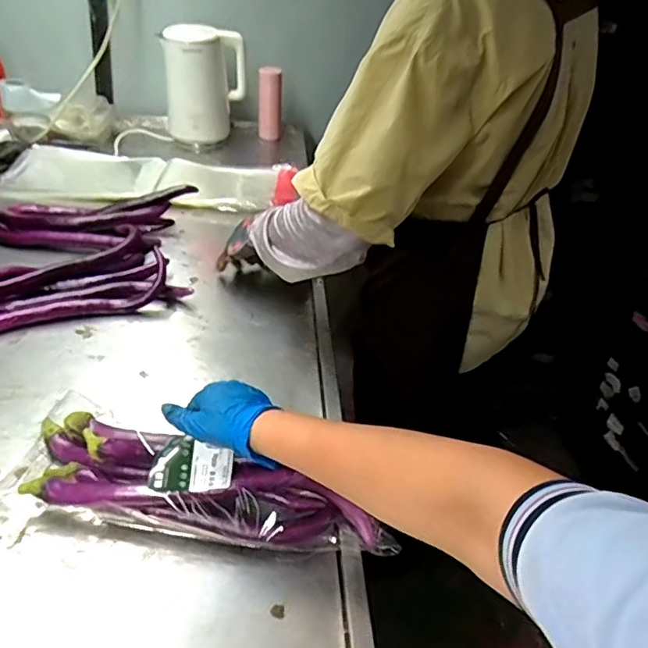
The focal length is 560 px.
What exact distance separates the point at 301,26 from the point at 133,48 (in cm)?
43.3

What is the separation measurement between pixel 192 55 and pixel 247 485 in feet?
3.50

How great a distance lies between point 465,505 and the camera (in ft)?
1.17

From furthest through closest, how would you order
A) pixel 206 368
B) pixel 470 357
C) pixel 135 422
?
1. pixel 470 357
2. pixel 206 368
3. pixel 135 422

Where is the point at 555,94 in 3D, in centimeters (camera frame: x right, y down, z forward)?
(27.6, -27.3, 66.7)

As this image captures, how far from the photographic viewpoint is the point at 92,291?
86.0 cm

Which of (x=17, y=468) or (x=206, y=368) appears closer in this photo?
(x=17, y=468)

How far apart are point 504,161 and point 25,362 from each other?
688mm

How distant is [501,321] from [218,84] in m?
0.92

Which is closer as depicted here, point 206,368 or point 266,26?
point 206,368

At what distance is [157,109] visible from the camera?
1513 millimetres

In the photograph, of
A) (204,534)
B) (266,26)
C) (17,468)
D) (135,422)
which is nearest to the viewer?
(204,534)

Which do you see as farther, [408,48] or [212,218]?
[212,218]

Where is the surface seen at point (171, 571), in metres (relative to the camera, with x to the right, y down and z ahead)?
(-0.147, 0.238, 0.537)

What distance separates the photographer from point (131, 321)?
2.798ft

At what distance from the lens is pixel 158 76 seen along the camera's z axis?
4.865 feet

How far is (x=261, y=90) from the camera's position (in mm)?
1452

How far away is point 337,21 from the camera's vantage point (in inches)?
50.43

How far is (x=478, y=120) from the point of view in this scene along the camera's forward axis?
632 millimetres

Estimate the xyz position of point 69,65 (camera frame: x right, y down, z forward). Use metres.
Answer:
(-0.645, -0.653, 1.417)

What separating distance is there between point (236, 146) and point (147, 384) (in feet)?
3.18

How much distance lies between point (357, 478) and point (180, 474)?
21.7cm

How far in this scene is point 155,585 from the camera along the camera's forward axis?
1.724ft
